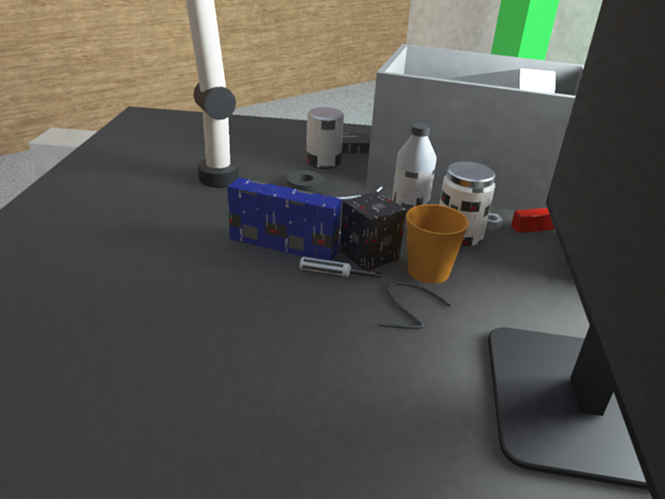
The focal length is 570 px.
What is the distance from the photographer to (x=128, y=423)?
0.597m

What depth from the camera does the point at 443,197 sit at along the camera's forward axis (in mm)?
924

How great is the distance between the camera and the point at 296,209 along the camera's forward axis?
0.850 metres

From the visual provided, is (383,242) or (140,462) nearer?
(140,462)

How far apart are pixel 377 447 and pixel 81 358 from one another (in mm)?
364

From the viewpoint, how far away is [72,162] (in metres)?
1.142

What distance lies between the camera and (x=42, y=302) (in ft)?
2.494

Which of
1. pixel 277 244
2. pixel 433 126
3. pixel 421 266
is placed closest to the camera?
pixel 421 266

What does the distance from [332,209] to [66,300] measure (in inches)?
15.14

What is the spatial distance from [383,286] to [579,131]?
334 mm

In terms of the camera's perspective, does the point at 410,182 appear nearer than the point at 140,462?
No

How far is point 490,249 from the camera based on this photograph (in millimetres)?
940

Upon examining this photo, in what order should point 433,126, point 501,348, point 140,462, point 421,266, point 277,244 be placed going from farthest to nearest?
1. point 433,126
2. point 277,244
3. point 421,266
4. point 501,348
5. point 140,462

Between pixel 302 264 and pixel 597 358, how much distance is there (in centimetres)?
41.7

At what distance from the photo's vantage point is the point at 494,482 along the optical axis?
56.0cm

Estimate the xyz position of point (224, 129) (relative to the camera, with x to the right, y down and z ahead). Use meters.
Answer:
(-0.198, -0.220, 1.041)

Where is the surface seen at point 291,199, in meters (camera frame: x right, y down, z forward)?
(-0.061, -0.075, 0.847)

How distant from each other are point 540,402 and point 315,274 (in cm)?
36.0

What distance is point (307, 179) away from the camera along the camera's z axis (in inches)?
43.84

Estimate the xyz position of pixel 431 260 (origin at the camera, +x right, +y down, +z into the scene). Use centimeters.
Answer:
(14.3, 1.6, 81.9)

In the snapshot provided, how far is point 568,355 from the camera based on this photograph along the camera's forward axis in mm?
711

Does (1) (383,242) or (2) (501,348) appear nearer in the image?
(2) (501,348)

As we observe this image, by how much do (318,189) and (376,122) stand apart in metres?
0.164
